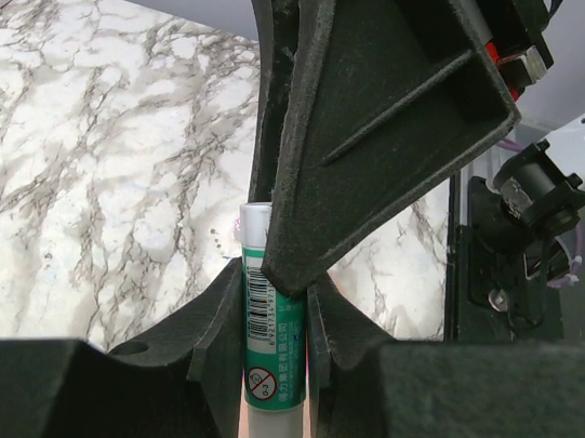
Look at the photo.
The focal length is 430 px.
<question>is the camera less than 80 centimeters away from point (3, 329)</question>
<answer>Yes.</answer>
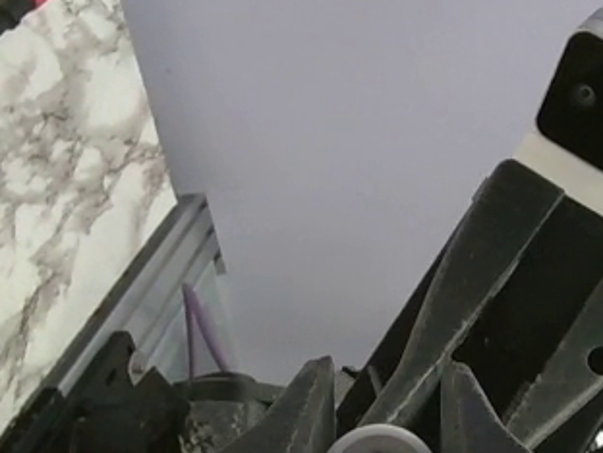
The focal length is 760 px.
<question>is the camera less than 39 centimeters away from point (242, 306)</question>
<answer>No.</answer>
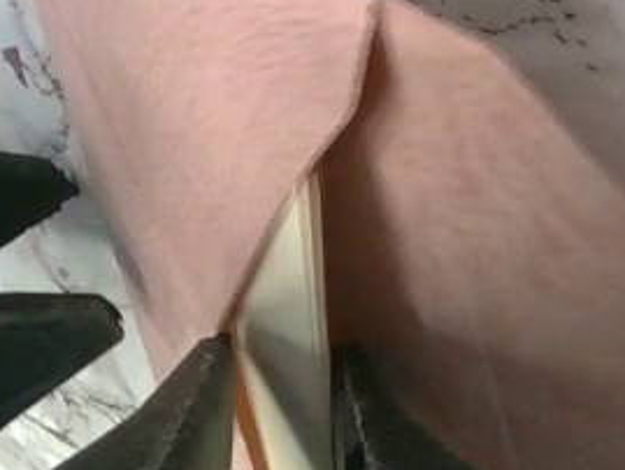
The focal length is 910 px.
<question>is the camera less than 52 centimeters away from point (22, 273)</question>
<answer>Yes.</answer>
